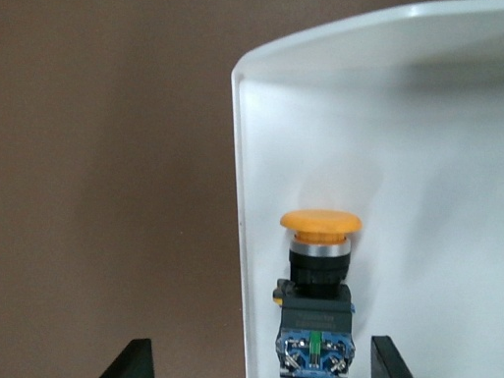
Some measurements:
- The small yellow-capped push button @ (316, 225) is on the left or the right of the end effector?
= right
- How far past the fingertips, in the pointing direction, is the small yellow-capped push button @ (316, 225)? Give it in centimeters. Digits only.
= 2.8
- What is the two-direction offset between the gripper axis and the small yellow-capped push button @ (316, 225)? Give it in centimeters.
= right 2.6, then up 4.8
